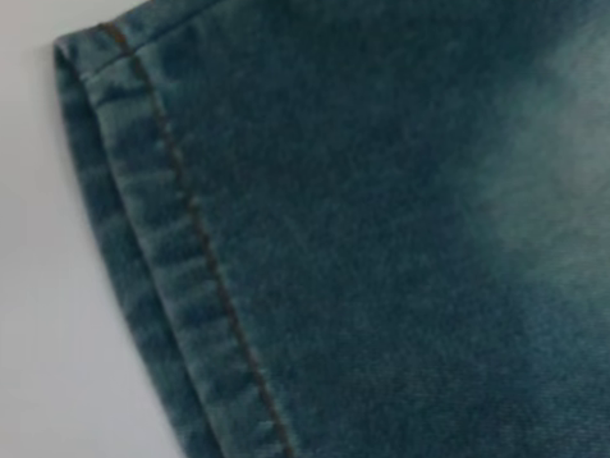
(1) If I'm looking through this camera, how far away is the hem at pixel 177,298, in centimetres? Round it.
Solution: About 22 centimetres.
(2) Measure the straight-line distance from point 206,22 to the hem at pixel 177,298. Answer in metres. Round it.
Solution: ~0.08 metres
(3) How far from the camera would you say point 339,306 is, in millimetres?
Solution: Looks like 218 millimetres.
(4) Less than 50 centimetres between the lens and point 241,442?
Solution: yes
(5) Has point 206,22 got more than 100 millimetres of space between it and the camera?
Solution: yes
